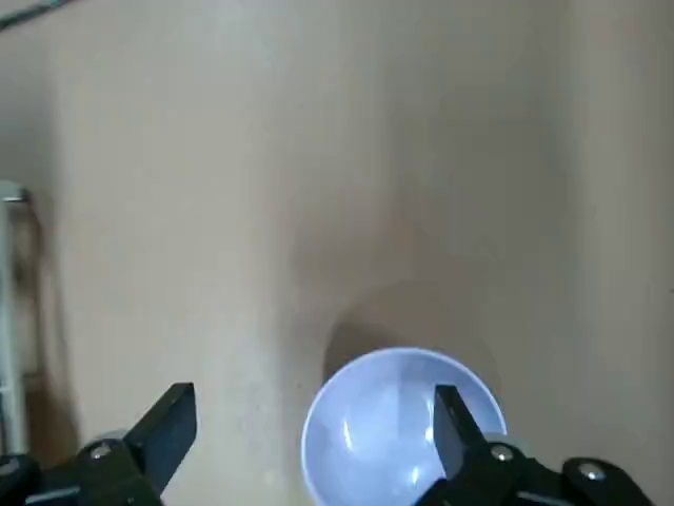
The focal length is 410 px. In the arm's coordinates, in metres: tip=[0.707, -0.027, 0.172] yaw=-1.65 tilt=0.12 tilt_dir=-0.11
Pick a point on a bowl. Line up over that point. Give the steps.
Bowl: at (369, 448)
Where the gripper would land: (330, 323)
Gap right in the picture: about 0.027 m
Gap up in the picture: about -0.090 m
Picture right, in the arm's axes = (cos(yaw), sin(yaw)) = (cos(-1.65), sin(-1.65)) = (-0.079, -0.997)
Picture up, in the arm's axes = (-sin(yaw), cos(yaw)) = (0.997, -0.079)
Move = gap right * picture right + gap up * picture up = 0.027 * (-0.079, -0.997) + (-0.090) * (0.997, -0.079) = (-0.092, -0.020) m
Target = tip + move = (0.707, -0.027) + (-0.092, -0.020) = (0.615, -0.047) m
Distance to move = sqrt((-0.092)^2 + (-0.020)^2) = 0.094 m
Lined up before the move (within 0.02 m)? 0.094 >= 0.02, so no
